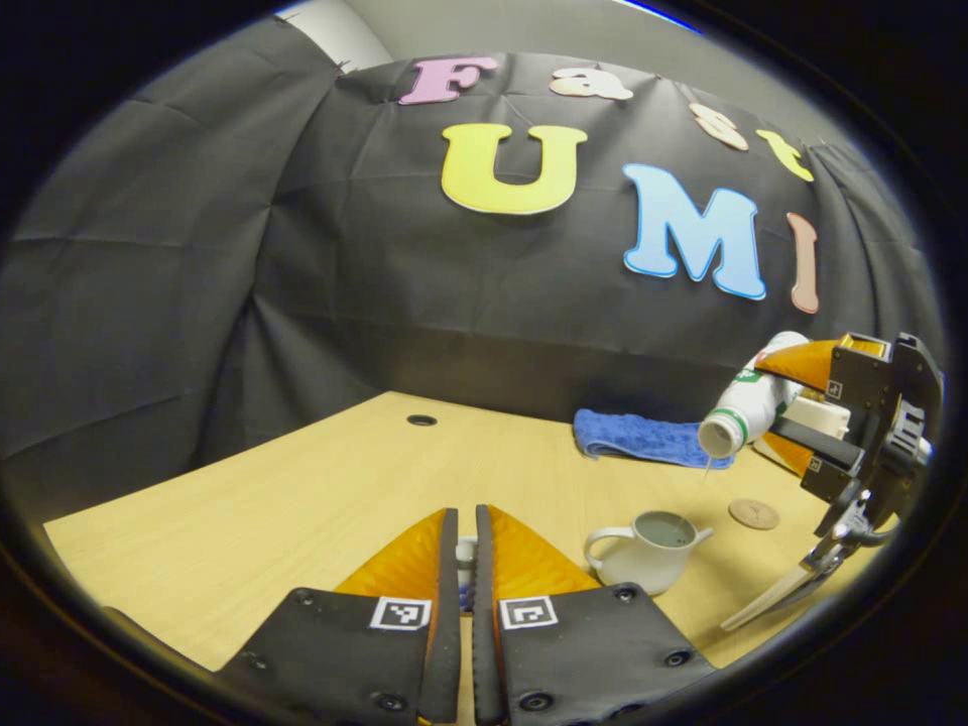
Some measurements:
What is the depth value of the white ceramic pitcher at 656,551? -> 16.3 cm.
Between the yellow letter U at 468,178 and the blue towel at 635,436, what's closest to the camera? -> The blue towel.
